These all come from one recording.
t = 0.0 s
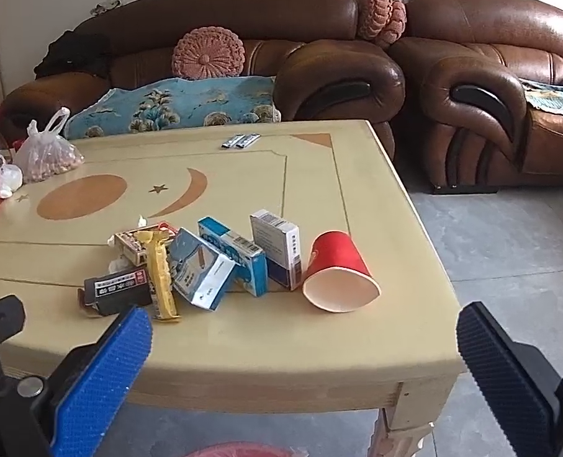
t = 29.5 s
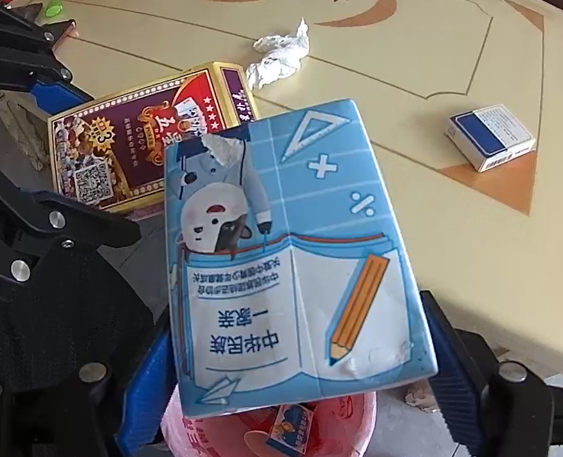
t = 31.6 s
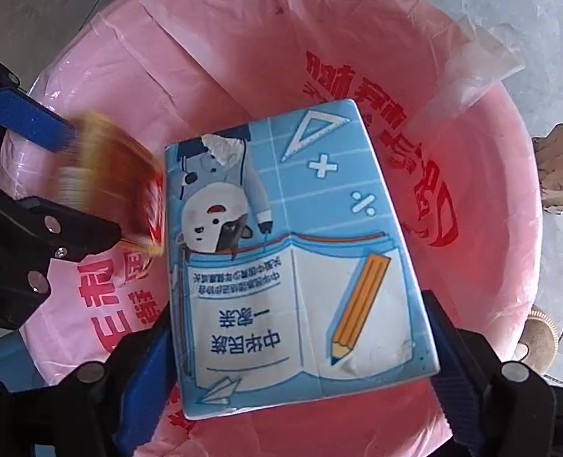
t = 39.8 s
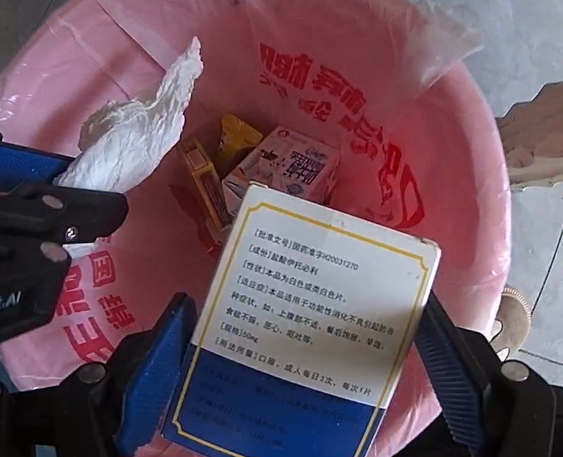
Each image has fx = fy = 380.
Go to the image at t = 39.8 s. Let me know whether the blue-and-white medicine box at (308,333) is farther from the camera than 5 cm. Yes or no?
yes
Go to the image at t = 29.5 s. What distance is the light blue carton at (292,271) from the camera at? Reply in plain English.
In camera coordinates, the light blue carton at (292,271) has a depth of 9 cm.
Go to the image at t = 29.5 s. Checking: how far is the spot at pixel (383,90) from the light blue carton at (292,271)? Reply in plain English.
The actual distance between the spot at pixel (383,90) and the light blue carton at (292,271) is close to 37 cm.
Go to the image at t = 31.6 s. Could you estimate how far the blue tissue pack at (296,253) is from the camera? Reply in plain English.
The blue tissue pack at (296,253) is at a depth of 9 cm.
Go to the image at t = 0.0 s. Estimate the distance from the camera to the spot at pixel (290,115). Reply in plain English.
The spot at pixel (290,115) lies at roughly 140 cm from the camera.
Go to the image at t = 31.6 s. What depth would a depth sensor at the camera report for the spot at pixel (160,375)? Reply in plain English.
The spot at pixel (160,375) has a depth from the camera of 9 cm.
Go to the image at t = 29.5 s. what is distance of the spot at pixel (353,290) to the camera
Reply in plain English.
Relative to the camera, the spot at pixel (353,290) sits at a depth of 9 cm.
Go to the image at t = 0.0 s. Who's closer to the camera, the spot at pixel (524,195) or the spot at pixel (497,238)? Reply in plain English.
Comparing the spot at pixel (524,195) and the spot at pixel (497,238), the smaller distance from the camera belongs to the spot at pixel (497,238).
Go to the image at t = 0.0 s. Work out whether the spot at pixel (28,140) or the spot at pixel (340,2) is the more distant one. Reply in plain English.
Of the spot at pixel (28,140) and the spot at pixel (340,2), the camera is farther from the spot at pixel (340,2).
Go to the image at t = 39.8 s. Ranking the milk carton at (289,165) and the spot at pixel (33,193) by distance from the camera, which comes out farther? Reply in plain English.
Of the milk carton at (289,165) and the spot at pixel (33,193), the one sitting further away is the milk carton at (289,165).
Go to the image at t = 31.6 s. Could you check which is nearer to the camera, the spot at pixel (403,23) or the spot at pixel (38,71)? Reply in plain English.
Weighing the spot at pixel (403,23) against the spot at pixel (38,71) for camera distance, the nearer is the spot at pixel (403,23).
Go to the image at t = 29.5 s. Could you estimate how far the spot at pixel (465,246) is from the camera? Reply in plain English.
From where the picture was taken, the spot at pixel (465,246) is about 30 cm away.
